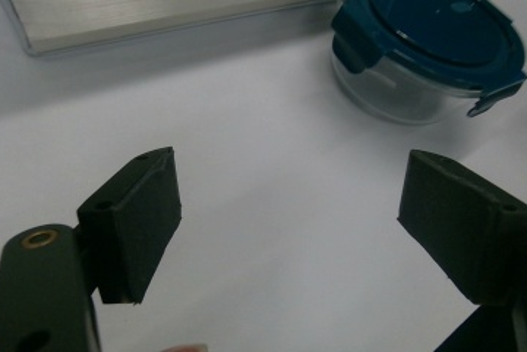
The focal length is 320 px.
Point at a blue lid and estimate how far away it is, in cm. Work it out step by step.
Position in the image: (451, 38)
Endpoints: (338, 57), (523, 57)
Apparent span = 523 − 338 = 185 px
Physical span ≈ 14.0 cm
Distance from the camera = focal length × physical span / apparent span = 320 × 14.0 / 185 = 24.2 cm
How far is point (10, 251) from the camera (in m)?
0.064
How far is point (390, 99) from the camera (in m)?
0.261
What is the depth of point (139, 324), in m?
0.156
